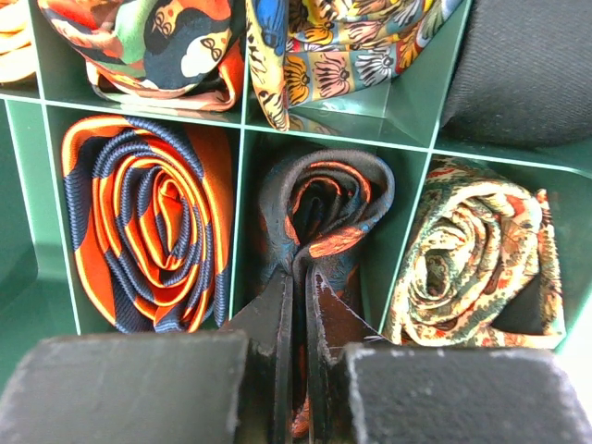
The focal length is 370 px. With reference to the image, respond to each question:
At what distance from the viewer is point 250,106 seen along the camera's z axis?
0.113 meters

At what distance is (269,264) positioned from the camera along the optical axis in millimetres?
134

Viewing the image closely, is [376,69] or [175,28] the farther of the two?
[376,69]

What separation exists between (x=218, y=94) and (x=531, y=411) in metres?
0.125

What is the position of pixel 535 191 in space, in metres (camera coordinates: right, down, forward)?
(0.090, -0.014, 0.140)

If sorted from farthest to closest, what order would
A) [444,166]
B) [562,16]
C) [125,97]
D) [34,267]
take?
[34,267] > [444,166] > [125,97] > [562,16]

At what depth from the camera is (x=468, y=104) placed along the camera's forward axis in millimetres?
102

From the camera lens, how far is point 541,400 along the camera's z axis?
0.030 meters

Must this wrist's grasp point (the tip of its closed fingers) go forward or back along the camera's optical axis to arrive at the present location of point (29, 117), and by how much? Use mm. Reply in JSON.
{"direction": "forward", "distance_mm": 21}

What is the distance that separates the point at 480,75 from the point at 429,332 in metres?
0.106

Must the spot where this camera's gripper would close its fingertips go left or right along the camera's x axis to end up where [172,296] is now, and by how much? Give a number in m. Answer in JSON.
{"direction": "left", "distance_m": 0.055}

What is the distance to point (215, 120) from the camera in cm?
10.9

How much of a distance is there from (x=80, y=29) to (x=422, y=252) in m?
0.138

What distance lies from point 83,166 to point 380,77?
120 mm

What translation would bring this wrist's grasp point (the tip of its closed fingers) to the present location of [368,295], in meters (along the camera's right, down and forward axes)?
(0.029, 0.011, 0.005)

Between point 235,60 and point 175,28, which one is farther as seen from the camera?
point 235,60

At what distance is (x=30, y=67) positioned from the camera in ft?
0.361

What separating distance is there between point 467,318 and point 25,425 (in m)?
0.158

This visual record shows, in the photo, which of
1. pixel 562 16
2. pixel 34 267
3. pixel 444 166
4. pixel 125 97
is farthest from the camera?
pixel 34 267

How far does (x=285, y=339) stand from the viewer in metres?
0.077

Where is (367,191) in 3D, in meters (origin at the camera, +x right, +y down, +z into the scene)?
(0.023, -0.013, 0.130)

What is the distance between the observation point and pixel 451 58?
9.9 cm

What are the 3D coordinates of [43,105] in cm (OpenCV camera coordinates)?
(-7.7, -3.6, 10.7)

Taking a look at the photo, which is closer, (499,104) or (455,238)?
(499,104)

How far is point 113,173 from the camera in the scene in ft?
0.430

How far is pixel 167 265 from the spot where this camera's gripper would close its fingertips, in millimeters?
56

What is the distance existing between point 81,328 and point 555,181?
0.188 metres
